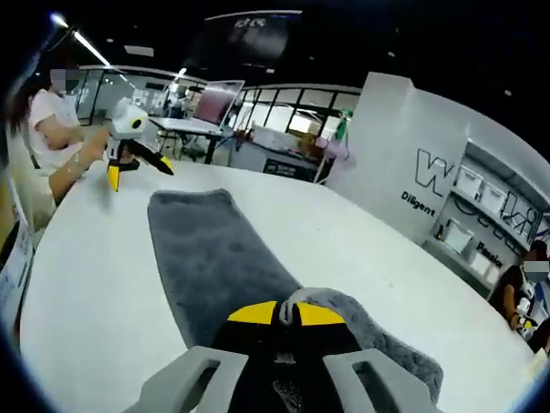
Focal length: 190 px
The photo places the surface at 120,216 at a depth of 9.6 inches.
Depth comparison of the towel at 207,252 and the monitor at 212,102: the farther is the monitor.
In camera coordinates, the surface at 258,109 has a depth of 209.2 inches.
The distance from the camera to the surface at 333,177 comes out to 108.8 inches.
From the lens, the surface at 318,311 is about 3.6 inches away.
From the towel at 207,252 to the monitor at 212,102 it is 31.7 inches.
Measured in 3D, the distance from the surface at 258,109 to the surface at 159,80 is 139.4 inches.
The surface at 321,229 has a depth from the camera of 19.6 inches.
